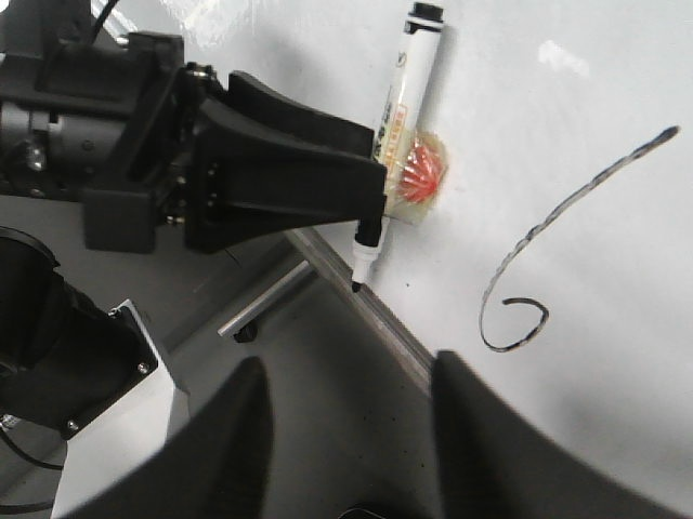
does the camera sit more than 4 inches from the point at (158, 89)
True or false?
true
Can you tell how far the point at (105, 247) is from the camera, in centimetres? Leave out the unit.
15.8
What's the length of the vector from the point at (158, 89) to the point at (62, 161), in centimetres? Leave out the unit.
5.9
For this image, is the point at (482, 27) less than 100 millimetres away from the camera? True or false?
false
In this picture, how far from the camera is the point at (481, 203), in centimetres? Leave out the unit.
23.3
